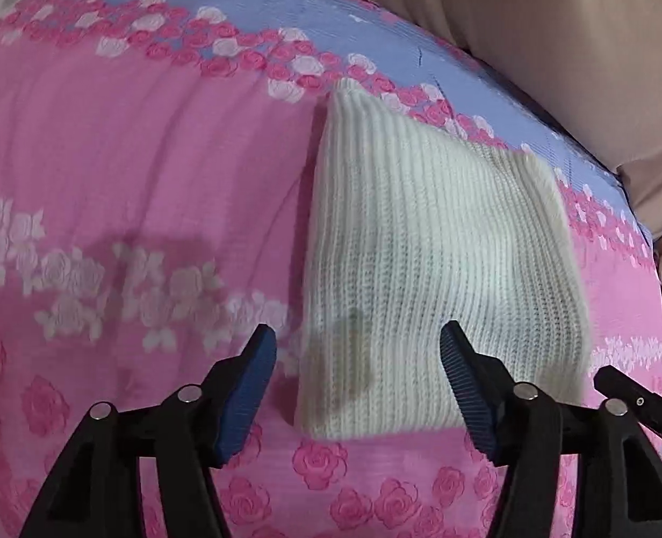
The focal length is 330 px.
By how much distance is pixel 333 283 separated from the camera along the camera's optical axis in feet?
0.532

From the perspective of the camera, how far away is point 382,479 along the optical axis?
17.3 centimetres

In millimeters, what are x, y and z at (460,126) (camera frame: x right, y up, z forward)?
(148, 164, 339)

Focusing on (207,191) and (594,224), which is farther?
(594,224)

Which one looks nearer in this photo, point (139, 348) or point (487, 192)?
point (139, 348)

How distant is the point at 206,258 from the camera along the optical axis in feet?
0.582

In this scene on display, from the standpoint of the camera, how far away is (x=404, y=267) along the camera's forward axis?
171 millimetres

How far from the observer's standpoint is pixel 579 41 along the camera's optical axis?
30.2 cm

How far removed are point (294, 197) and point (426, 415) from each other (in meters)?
0.154

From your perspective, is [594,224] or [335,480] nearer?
[335,480]

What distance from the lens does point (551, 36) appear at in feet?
1.050

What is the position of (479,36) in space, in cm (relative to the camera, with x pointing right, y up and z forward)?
(23.2, 36.8, 39.8)

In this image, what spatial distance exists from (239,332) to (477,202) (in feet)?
0.571

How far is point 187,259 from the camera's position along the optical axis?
174 mm

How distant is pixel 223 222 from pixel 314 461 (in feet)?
0.481

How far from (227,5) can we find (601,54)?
1.761ft

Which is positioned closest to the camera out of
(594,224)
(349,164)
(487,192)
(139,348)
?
(139,348)

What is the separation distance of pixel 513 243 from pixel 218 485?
241 mm

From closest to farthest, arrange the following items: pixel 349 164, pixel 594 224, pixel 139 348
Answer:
pixel 139 348, pixel 349 164, pixel 594 224

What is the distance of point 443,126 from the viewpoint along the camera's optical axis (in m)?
0.322

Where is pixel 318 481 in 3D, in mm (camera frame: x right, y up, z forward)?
(-9, -121, 162)

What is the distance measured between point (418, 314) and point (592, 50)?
51.3 centimetres

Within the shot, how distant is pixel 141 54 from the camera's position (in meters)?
0.201
